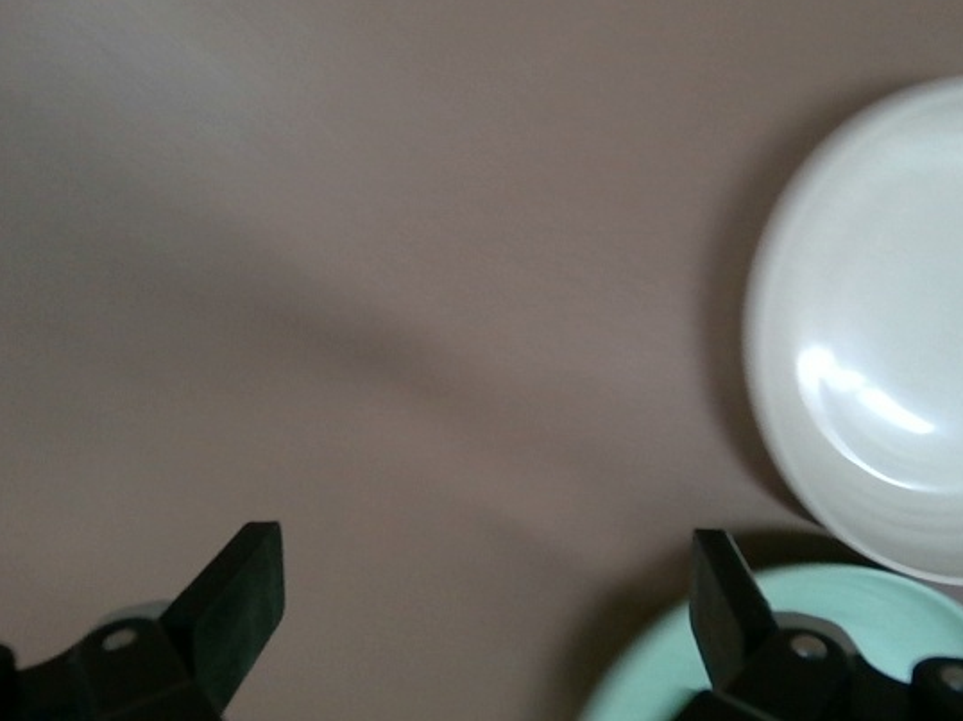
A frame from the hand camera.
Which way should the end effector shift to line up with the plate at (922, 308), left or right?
Confirmed: right.
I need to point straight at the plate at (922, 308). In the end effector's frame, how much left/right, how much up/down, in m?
It's 0.170 m to the right and 0.048 m up in the gripper's frame.
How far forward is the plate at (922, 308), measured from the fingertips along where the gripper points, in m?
Roughly 0.123 m.
